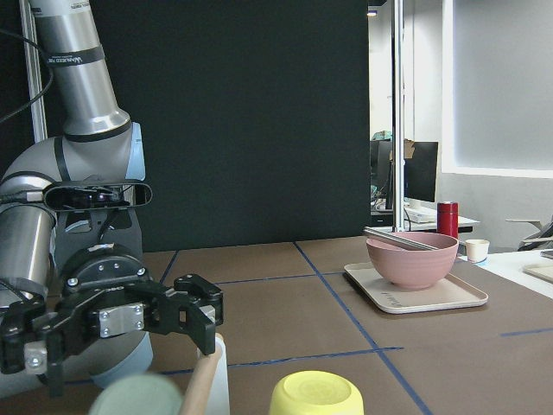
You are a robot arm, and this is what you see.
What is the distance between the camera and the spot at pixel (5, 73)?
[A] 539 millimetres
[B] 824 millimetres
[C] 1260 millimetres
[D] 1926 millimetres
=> C
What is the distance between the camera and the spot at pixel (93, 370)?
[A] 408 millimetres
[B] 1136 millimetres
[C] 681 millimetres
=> A
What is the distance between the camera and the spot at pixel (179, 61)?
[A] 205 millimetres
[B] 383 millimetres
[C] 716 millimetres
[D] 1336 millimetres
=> D
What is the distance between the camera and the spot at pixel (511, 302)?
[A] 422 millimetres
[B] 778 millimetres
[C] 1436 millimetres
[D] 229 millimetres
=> B
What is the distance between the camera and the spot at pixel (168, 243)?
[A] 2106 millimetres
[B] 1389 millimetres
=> B
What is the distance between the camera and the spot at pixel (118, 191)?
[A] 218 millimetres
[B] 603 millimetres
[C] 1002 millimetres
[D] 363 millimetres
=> D
